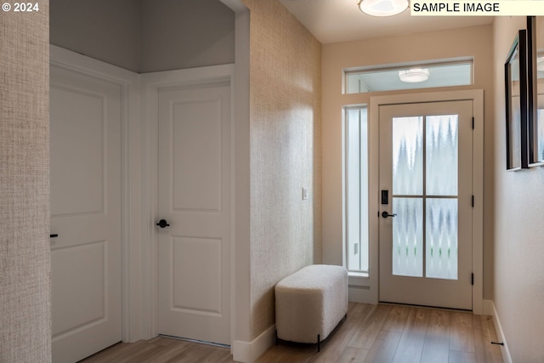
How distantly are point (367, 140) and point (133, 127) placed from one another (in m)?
2.24

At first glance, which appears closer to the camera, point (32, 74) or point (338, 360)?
point (32, 74)

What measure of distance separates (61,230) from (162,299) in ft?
3.23

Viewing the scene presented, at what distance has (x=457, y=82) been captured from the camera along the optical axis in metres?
4.04

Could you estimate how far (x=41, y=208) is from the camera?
1.39 metres

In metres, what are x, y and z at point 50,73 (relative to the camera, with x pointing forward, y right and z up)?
(2.69, -1.34, 0.66)

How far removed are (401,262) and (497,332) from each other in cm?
103

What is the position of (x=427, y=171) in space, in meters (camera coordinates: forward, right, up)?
(4.06, 1.43, 0.09)

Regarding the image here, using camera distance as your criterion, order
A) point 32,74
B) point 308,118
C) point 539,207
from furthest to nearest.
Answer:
point 308,118, point 539,207, point 32,74

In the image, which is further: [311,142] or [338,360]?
[311,142]

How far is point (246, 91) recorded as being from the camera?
294 centimetres

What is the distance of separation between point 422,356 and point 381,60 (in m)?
2.64

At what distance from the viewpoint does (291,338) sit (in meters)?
3.14

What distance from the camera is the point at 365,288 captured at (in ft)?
14.0

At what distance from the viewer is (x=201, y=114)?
3297 millimetres

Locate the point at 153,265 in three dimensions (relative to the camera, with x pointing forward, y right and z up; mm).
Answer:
(3400, -911, -646)

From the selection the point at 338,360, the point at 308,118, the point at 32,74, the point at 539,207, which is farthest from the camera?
the point at 308,118

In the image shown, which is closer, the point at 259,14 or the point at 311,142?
the point at 259,14

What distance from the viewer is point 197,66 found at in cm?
321

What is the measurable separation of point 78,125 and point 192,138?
79 centimetres

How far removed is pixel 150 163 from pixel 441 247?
266 cm

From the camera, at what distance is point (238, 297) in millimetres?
2951

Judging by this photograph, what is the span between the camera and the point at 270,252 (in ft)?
10.6
